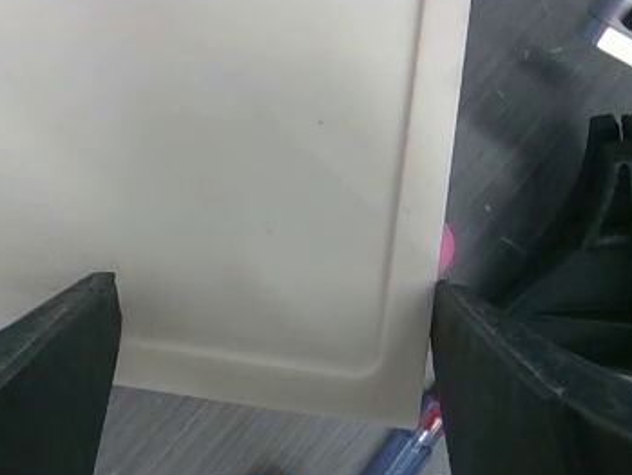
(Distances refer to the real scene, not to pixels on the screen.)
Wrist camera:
Pixel column 37, row 287 and pixel column 71, row 363 sit about 0.040 m from each other.
The direct distance between pixel column 468, row 329 and pixel column 20, row 356 works out to 0.069 m.
The actual distance between pixel column 183, row 436 and pixel column 62, row 124 is close to 0.274 m.
The depth of pixel column 37, row 287 is 0.146 m.
Seen from the camera, pixel column 46, row 334 lies at a depth of 0.105 m.
